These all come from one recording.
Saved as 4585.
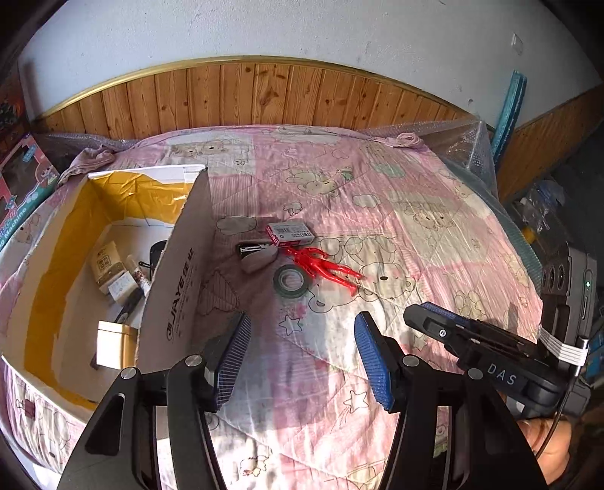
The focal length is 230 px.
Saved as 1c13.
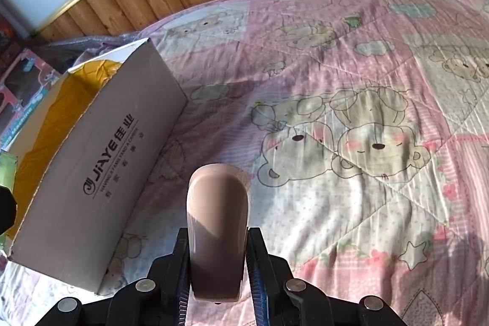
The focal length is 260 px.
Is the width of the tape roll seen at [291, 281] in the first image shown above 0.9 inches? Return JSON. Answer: {"value": true}
